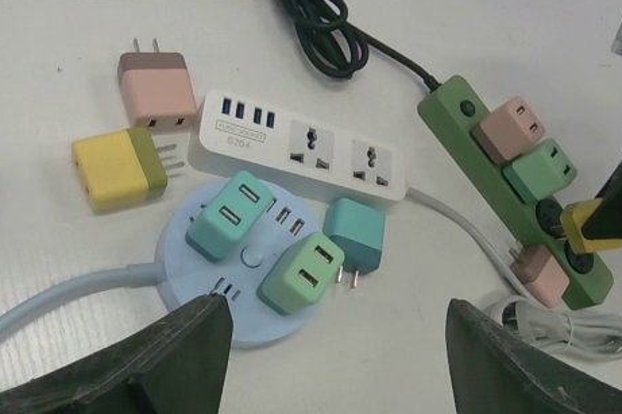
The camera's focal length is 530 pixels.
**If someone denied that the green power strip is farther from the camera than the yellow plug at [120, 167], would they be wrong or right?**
wrong

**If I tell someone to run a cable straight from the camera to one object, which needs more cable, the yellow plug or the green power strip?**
the green power strip

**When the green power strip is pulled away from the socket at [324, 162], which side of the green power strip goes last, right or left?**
left

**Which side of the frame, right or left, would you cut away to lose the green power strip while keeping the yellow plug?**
right

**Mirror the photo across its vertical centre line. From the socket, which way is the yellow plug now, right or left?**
right

